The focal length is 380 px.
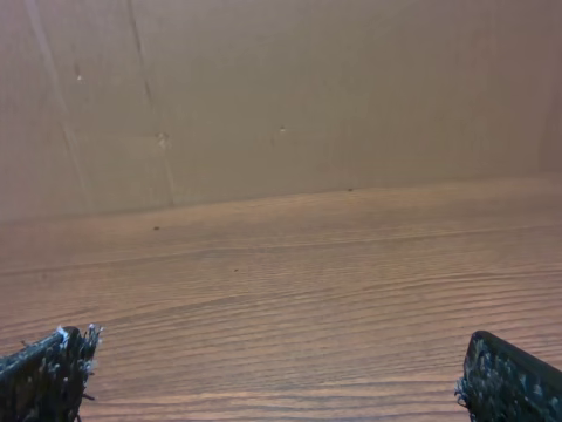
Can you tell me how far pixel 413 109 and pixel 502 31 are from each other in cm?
15.8

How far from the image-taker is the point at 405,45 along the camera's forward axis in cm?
54.2

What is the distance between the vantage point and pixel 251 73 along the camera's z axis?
55.8 cm

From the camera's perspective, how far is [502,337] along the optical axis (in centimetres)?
32.1

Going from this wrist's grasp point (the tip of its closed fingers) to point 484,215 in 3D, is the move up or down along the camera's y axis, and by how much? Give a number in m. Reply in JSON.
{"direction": "up", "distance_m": 0.029}

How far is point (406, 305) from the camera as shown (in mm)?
369

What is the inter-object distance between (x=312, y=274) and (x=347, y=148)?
25.6cm

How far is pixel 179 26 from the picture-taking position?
530mm

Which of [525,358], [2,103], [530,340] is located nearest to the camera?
[525,358]

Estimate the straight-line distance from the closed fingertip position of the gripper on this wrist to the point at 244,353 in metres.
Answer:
0.26

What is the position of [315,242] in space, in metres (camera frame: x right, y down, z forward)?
(0.045, 0.040, 0.492)

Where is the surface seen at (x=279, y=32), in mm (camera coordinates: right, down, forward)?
(-2, -252, 534)

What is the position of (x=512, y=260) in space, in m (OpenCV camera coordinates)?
(0.254, 0.055, 0.415)

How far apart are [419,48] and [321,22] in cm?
14.7

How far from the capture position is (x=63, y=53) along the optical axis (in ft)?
1.78

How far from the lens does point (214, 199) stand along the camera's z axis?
641 millimetres

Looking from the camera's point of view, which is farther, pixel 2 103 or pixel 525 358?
pixel 2 103

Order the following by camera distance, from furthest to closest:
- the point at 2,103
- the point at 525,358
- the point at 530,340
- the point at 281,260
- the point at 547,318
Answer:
the point at 2,103
the point at 281,260
the point at 547,318
the point at 530,340
the point at 525,358

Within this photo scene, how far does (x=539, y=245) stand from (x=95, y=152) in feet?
2.08

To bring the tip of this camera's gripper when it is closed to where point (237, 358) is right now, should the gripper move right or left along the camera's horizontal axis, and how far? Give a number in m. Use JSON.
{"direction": "left", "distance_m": 0.038}

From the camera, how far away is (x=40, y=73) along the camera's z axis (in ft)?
1.82

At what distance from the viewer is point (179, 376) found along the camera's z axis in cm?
32.0

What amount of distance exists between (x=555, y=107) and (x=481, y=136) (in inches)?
4.55

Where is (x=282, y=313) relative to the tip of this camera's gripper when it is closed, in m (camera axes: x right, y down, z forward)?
(0.002, 0.067, 0.282)

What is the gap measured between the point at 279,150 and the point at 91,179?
1.024ft

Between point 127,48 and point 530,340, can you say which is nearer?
point 530,340

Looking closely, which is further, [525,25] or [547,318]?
[525,25]
